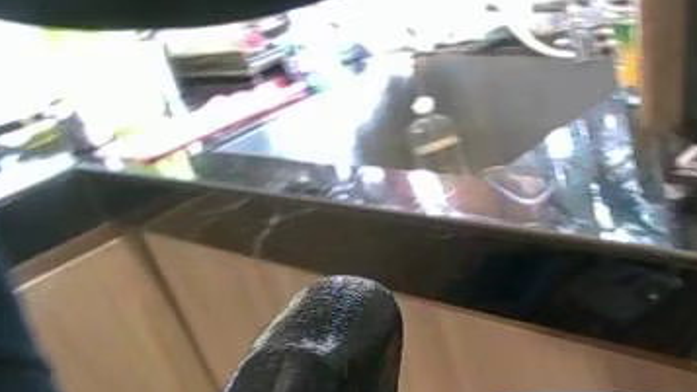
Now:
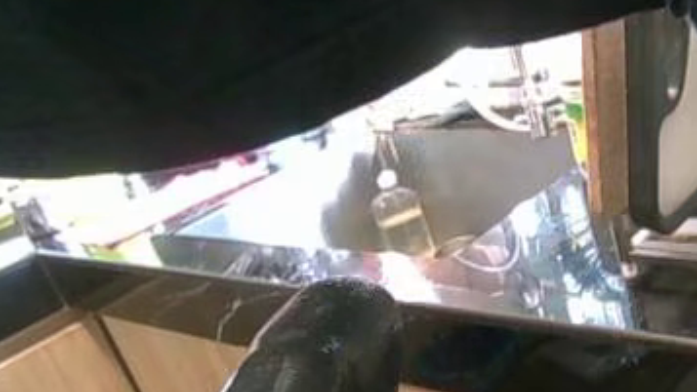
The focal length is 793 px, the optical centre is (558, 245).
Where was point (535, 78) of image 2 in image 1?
[580, 3]
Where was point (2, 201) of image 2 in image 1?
[44, 116]
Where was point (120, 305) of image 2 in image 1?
[159, 221]
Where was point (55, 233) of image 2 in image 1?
[95, 148]
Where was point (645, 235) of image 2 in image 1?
[692, 154]
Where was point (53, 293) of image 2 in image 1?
[94, 208]
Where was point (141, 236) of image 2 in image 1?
[180, 153]
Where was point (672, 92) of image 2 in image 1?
out of view
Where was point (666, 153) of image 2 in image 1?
out of view
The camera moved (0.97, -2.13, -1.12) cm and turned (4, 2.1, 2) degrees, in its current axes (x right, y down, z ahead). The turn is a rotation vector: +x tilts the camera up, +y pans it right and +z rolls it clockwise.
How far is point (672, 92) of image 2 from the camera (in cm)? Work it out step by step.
Same point in image 1: out of view, so can't triangulate
Depth by eye ≈ 48.3 cm
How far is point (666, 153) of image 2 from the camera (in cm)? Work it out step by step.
Same point in image 1: out of view, so can't triangulate
Depth by eye ≈ 49.9 cm
